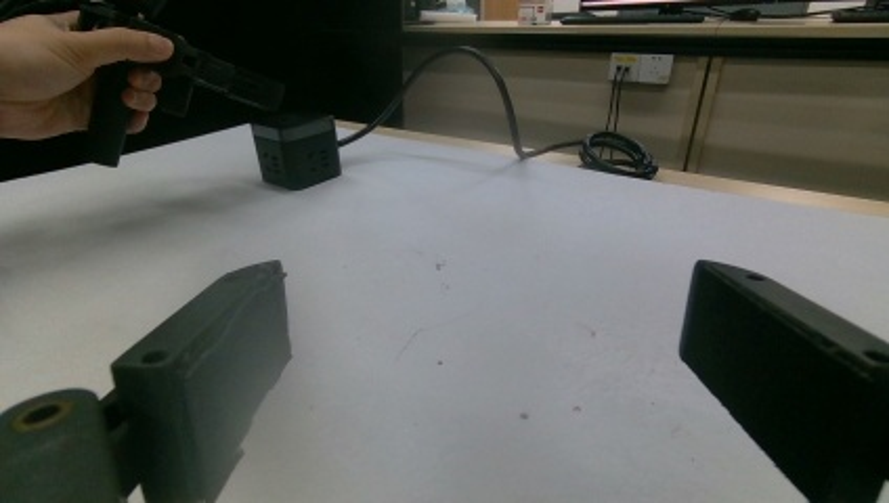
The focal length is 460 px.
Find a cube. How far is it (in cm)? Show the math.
Location: (296, 149)
Edges: (259, 156), (336, 145)
Span in the image = √((336 − 259)² + (156 − 145)²) = 78 px
True span ≈ 6.9 cm
Depth = focal length × true span / span in the image = 460 × 6.9 / 78 = 40.7 cm
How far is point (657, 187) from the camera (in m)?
0.389
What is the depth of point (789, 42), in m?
1.165
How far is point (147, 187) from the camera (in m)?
0.429
